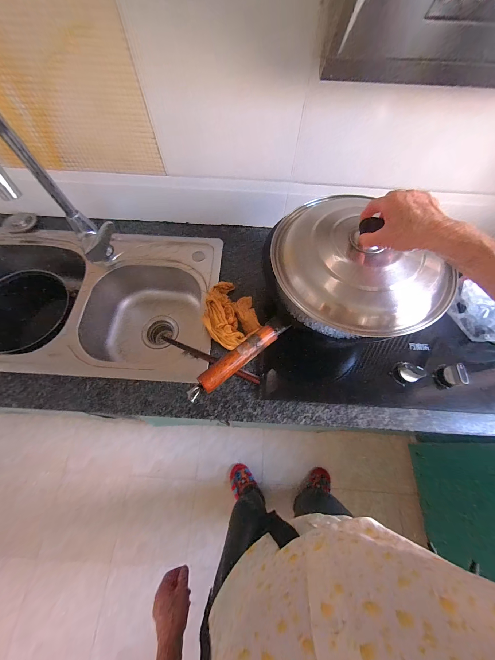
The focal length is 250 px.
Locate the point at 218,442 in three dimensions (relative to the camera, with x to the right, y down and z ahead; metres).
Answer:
(-0.141, 0.541, 1.183)

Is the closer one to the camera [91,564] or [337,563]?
[337,563]

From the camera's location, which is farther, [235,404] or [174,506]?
[174,506]

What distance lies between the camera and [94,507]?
1.072m

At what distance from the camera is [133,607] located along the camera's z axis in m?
0.903

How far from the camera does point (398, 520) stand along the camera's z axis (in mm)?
1082

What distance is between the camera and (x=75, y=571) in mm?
962

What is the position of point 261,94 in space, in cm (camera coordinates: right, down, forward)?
(2.6, -44.3, 46.3)

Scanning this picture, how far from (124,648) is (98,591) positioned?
19.7 centimetres

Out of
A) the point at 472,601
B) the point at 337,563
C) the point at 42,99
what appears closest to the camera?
the point at 472,601

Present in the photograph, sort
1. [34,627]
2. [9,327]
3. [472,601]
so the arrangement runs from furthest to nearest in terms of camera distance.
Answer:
[34,627]
[9,327]
[472,601]

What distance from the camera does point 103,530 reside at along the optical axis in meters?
1.031

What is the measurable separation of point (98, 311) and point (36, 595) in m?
1.160

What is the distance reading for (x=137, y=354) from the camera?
2.533 feet

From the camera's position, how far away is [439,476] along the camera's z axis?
1035 mm

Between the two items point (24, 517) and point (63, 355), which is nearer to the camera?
point (63, 355)

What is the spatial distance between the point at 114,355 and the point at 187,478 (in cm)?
72.2

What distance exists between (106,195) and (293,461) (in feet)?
4.188

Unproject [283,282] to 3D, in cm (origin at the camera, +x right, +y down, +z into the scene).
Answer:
(6.2, -8.2, 42.0)

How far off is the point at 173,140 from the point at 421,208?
51.3 cm

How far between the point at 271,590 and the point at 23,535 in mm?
1373

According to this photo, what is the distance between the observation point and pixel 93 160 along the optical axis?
597 millimetres

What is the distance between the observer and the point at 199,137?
53.8 centimetres
